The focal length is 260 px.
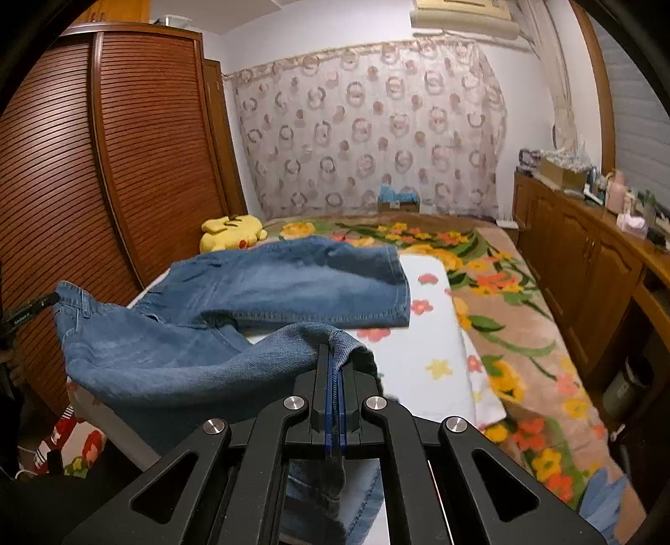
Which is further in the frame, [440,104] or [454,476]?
[440,104]

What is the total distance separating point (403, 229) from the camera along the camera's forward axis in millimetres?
1284

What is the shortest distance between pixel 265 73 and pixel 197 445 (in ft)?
8.170

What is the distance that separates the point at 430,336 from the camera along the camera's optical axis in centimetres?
30.5

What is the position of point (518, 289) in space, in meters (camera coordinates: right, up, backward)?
(0.659, -0.012, -0.748)

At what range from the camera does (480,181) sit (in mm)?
1696

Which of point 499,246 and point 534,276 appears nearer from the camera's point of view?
point 499,246

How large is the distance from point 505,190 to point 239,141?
7.803 feet

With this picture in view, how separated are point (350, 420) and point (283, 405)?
22 mm

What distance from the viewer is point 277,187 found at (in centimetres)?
221.5

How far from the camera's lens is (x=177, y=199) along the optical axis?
1013 millimetres

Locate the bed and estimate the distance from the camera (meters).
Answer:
(523, 335), 0.574 meters

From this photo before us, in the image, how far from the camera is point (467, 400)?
0.725ft

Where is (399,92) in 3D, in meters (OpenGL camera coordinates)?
(0.508, 1.492, -1.523)

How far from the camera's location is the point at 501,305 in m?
0.697

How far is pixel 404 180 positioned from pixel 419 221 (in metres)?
0.830

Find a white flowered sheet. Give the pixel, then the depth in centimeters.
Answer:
(431, 360), 27.3 centimeters

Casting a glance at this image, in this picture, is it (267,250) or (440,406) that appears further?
(267,250)

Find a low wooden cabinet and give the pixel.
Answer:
[586, 260]

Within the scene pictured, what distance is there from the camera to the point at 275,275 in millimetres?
455
